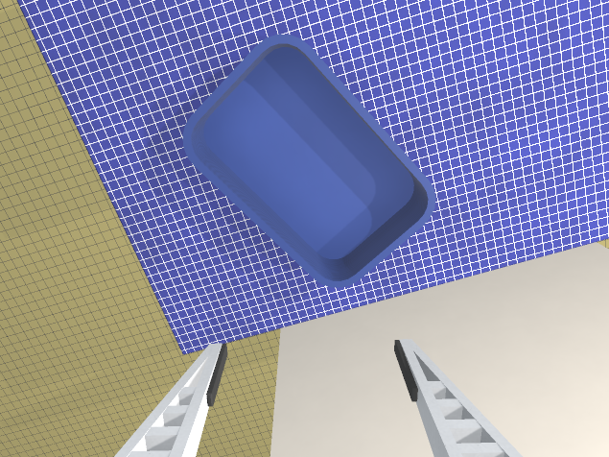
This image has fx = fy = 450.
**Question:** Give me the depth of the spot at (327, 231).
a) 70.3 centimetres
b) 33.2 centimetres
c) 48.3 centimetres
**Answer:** c) 48.3 centimetres

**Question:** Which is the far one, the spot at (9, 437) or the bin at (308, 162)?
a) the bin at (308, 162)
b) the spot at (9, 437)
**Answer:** b) the spot at (9, 437)

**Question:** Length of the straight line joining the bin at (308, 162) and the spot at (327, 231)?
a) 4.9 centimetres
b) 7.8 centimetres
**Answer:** b) 7.8 centimetres

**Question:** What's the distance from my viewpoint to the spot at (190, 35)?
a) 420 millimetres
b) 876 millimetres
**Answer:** a) 420 millimetres

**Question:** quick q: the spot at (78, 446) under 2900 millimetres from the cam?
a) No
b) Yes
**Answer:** b) Yes

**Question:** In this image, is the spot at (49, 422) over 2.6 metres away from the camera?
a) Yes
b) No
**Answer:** b) No

